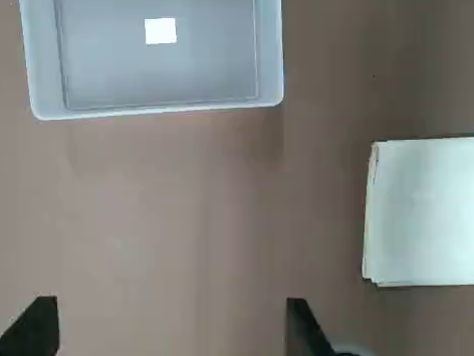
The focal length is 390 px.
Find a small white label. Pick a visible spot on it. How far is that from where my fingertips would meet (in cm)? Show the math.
Where the fingertips would meet: at (174, 304), depth ≈ 15.6 cm
Small white label: at (161, 28), depth ≈ 57.9 cm
Ahead = object depth − fingertip depth = 57.9 − 15.6 = 42.3 cm
Right of the fingertips ≈ -4.3 cm
Down from the fingertips ≈ -27.2 cm
Total distance = √(ahead² + right² + down²) = √(42.3² + (-4.3)² + (-27.2)²) = 50.5 cm
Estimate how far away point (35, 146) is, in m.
0.599
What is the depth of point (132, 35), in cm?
58.0
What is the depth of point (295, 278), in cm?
63.6
